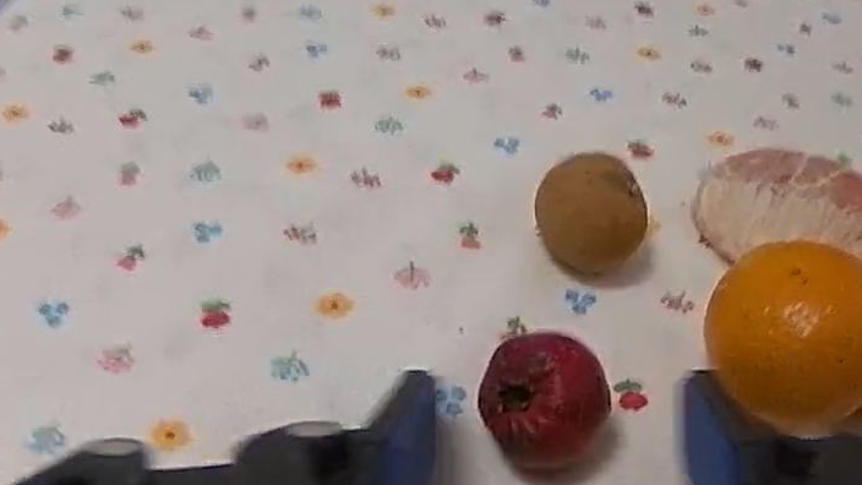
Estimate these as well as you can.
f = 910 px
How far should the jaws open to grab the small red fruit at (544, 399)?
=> 2.3 cm
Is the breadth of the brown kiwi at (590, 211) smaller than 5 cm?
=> Yes
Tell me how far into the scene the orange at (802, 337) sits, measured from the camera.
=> 16.7 cm
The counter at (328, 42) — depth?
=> 27.6 cm
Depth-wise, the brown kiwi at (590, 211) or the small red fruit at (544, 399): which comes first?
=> The small red fruit
